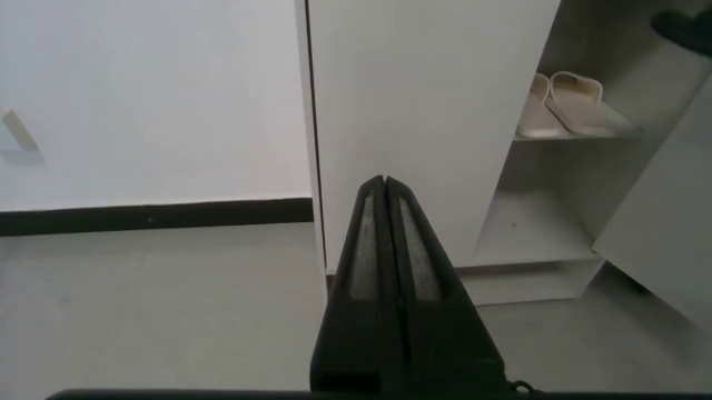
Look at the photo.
**Question:** Out of point x=346, y=196 and point x=391, y=111, which one is the farther away?
**Answer:** point x=346, y=196

**Question:** Which would the camera see as farther away: point x=280, y=168 or point x=210, y=78?
**Answer:** point x=280, y=168

**Question:** Report the depth value at point x=631, y=300. Give it in cm.
**Answer:** 70.2

**Question:** What's the range from the camera to point x=63, y=173, in cm?
**Answer:** 69.9

**Question:** If I drew a straight line from point x=63, y=173 to point x=68, y=207, how long would it be, in cm?
**Answer:** 8.8

